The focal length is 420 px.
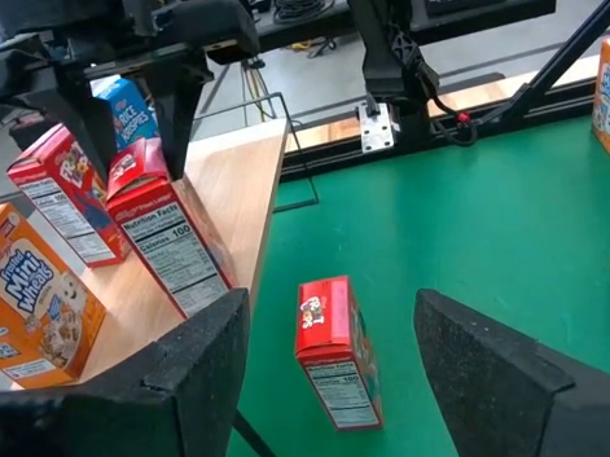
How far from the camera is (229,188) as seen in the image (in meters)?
0.457

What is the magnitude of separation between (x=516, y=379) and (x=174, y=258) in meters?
0.234

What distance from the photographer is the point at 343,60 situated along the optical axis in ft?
11.371

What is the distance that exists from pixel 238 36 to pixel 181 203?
4.15 inches

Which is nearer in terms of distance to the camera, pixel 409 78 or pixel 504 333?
pixel 504 333

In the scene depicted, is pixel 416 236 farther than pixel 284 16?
No

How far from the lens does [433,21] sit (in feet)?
3.019

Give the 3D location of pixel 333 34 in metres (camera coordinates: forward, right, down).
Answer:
(0.980, 0.066, -0.452)

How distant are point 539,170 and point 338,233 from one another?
0.273 meters

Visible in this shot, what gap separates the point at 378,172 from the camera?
65.3 cm

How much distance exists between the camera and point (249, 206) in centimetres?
41.8

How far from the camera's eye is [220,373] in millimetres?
79

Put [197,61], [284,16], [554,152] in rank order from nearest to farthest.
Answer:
[197,61], [554,152], [284,16]

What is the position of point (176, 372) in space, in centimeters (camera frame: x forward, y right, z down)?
(6.3, -2.0, 2.2)

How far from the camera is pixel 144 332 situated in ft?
1.071

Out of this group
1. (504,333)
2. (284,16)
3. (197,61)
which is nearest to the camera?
(504,333)

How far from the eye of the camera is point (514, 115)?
61.6cm

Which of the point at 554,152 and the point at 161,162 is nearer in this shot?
the point at 161,162

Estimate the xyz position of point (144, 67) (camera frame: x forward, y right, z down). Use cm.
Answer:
(25.5, -9.9, -9.9)

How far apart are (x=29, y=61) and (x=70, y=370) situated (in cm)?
21.5

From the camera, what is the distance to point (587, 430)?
0.052 metres

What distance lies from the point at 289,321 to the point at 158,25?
0.332m

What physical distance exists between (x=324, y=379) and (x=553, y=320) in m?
0.230
